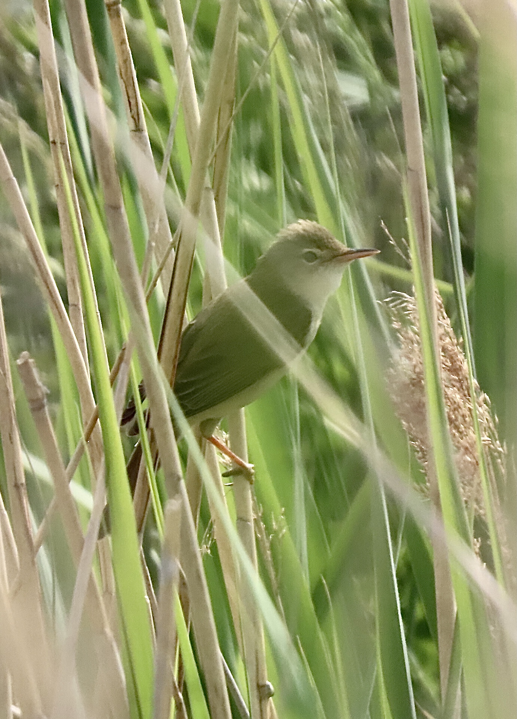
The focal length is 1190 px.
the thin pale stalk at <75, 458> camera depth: 34.4 centimetres
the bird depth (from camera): 41.7 centimetres
